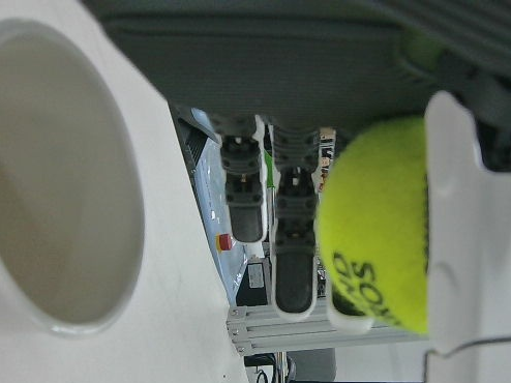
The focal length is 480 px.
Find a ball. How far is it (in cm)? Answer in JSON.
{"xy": [380, 223], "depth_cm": 9.6}
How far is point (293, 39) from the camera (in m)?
0.076
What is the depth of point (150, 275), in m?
0.411
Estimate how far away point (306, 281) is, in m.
0.183
